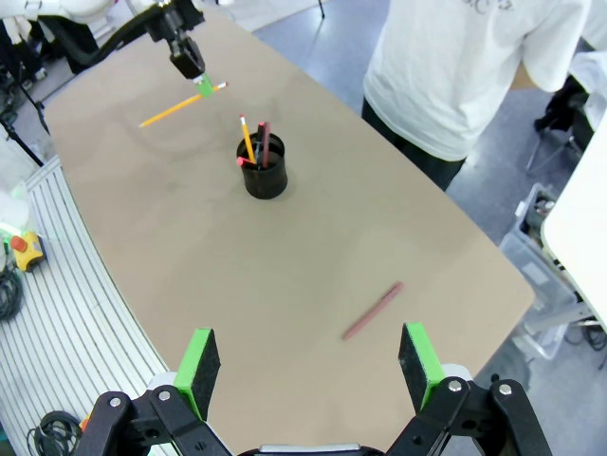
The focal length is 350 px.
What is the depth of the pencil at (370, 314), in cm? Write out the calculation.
Physical size ≈ 13.9 cm
Edges: (344, 340), (402, 283)
Size in pixels = √((402 − 344)² + (340 − 283)²) = 81 px
Distance from the camera = focal length × physical size / size in pixels = 350 × 13.9 / 81 = 60.1 cm
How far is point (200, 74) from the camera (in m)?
0.481
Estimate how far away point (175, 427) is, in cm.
8.7
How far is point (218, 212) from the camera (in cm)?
63.3
